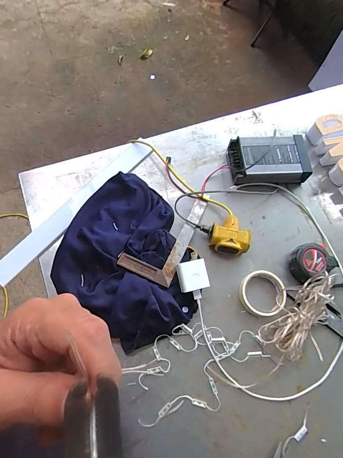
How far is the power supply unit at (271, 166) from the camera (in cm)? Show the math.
Edge pixels: (226, 160), (309, 158)
Real size ≈ 19.8 cm
Apparent size = √((309 - 226)² + (160 - 158)²) = 83 px
Focal length ≈ 280 px
Depth = focal length · real size / apparent size = 280 · 19.8 / 83 = 66.8 cm
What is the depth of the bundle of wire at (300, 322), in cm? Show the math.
Edge pixels: (264, 345), (333, 276)
Real size ≈ 19.0 cm
Apparent size = √((333 - 264)² + (345 - 276)²) = 98 px
Depth = focal length · real size / apparent size = 280 · 19.0 / 98 = 54.3 cm
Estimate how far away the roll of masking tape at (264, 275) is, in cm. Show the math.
Edge pixels: (238, 293), (286, 293)
Real size ≈ 9.6 cm
Apparent size = 286 - 238 = 48 px
Depth = focal length · real size / apparent size = 280 · 9.6 / 48 = 56.0 cm
